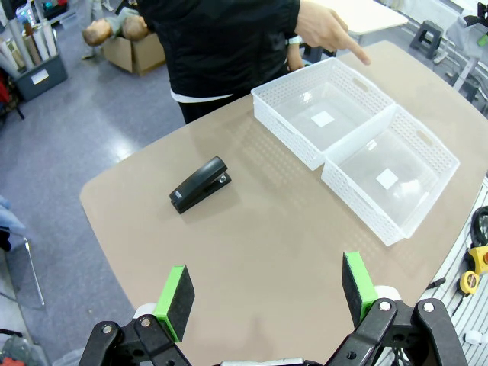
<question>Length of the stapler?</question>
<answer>12 cm</answer>
